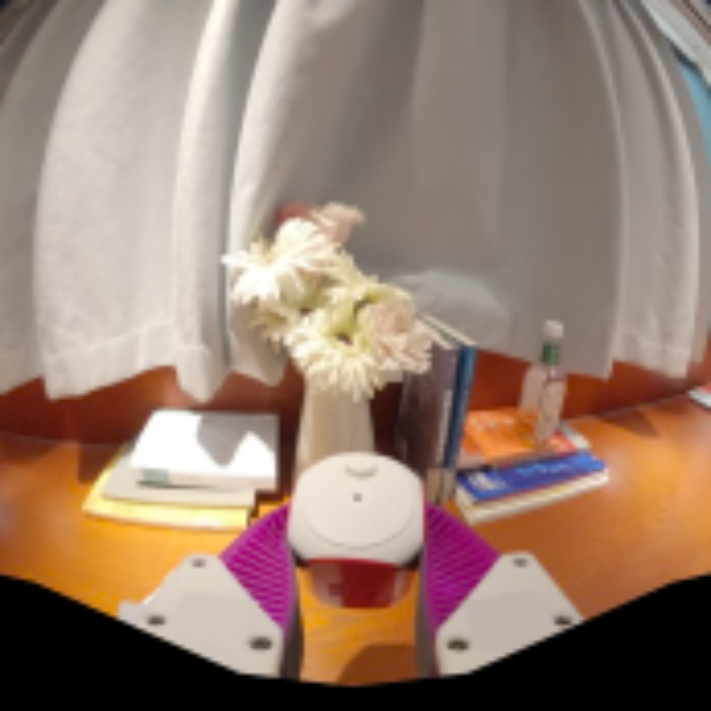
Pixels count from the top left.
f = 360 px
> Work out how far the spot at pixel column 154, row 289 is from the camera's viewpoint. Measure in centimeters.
Its depth is about 49 cm.
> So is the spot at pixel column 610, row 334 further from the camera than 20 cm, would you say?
Yes.
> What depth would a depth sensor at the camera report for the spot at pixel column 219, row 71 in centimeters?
Close to 30 cm.
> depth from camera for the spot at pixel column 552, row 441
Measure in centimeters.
56 cm.
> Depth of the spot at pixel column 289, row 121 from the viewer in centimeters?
34 cm from the camera.
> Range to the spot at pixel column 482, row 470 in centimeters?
I'd say 51 cm.
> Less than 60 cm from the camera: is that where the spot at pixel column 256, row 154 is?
Yes.
